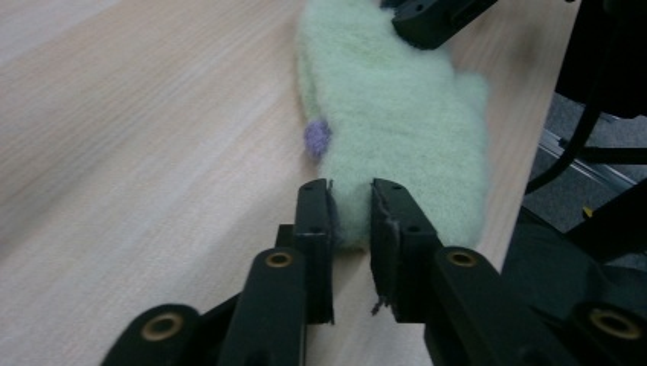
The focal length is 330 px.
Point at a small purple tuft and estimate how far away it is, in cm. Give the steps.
Position in the image: (318, 133)
Endpoints: (317, 119), (317, 159)
Span in pixels = 159 - 119 = 40 px
Physical span ≈ 1.3 cm
Distance = focal length × physical span / span in pixels = 330 × 1.3 / 40 = 10.7 cm
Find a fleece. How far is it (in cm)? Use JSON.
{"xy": [394, 109], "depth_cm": 10.7}
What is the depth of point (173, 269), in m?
0.097
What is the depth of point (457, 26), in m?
0.135
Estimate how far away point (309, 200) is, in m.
0.082
